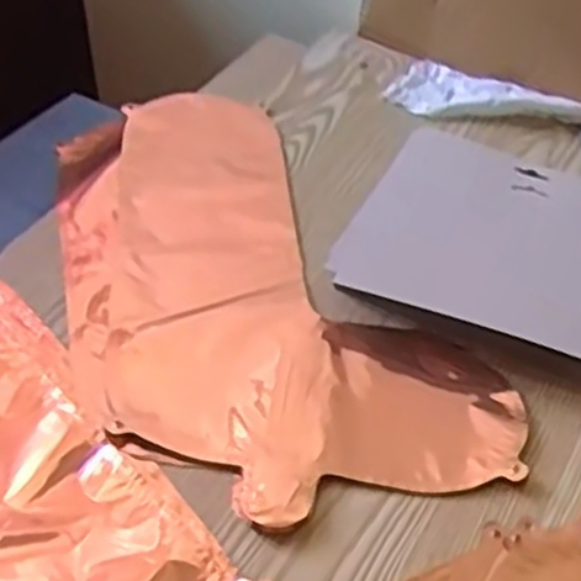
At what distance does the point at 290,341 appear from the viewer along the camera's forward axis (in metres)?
0.583

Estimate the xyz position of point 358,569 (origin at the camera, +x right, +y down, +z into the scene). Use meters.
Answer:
(0.036, 0.149, 0.466)

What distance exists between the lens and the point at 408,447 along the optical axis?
519mm

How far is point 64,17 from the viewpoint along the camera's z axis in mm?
1306

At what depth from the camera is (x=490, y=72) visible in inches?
33.19

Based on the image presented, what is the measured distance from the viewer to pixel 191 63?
130.8cm

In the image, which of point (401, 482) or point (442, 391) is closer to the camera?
point (401, 482)

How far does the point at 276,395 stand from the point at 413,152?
0.256m

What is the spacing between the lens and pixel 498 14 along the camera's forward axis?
809 mm

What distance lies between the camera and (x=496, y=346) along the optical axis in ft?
1.969

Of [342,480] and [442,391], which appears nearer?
[342,480]

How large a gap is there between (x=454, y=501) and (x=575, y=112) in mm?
422

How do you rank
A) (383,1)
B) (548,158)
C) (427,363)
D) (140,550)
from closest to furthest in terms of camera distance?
(140,550), (427,363), (548,158), (383,1)

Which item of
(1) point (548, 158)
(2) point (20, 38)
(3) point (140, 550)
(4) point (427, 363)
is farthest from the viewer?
(2) point (20, 38)

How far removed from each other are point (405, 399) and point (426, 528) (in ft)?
0.298

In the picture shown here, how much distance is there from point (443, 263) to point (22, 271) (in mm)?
287

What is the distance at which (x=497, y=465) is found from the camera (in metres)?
0.509

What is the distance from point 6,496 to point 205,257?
0.227 metres

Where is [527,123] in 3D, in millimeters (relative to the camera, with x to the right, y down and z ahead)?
(207, -144, 789)

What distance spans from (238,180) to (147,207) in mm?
76

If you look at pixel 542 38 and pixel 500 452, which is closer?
pixel 500 452

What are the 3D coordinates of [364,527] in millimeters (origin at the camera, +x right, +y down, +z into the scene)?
(41, 131, 486)

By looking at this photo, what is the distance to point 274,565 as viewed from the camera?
46.6 centimetres
